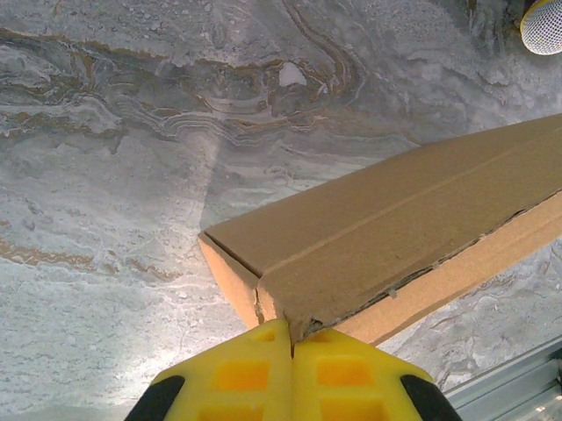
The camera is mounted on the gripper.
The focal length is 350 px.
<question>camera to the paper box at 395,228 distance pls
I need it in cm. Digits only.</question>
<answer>12.1</answer>
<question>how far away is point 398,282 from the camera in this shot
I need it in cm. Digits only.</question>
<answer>9.2</answer>
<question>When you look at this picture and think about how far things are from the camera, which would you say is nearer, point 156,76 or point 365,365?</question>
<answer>point 365,365</answer>
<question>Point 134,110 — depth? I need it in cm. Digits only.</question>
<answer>21.8</answer>
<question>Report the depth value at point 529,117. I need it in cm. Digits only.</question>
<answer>34.2</answer>
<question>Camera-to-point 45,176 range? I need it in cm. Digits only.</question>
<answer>20.2</answer>
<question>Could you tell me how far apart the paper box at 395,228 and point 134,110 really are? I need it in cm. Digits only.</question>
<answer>18.0</answer>
